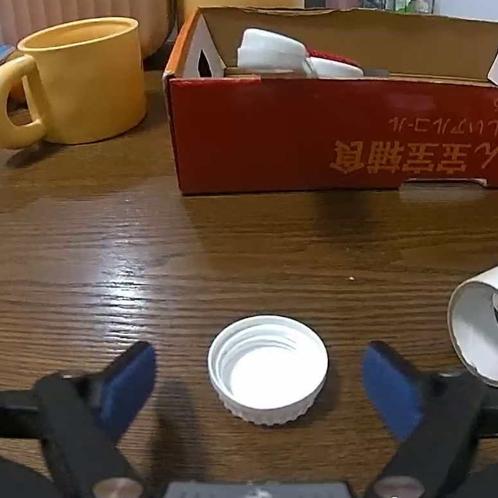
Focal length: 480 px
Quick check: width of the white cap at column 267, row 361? 4.0 centimeters
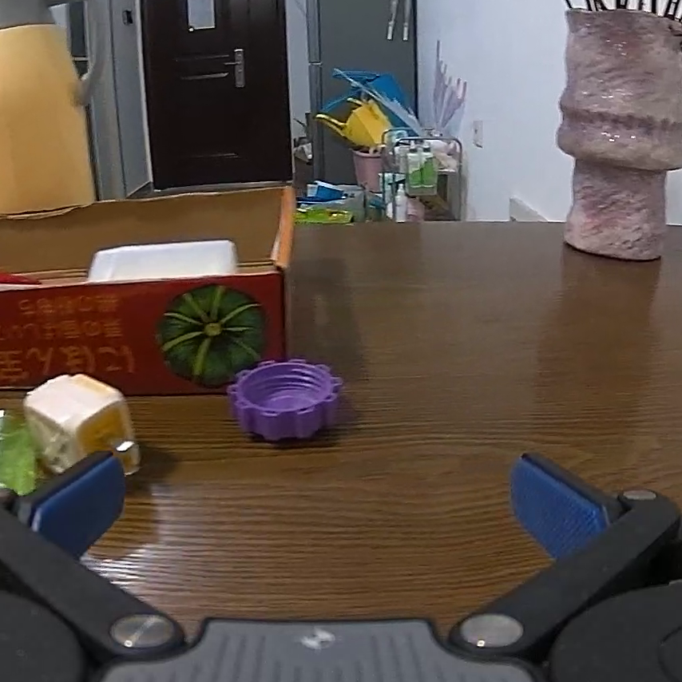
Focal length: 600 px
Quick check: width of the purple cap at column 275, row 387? 5.1 centimeters
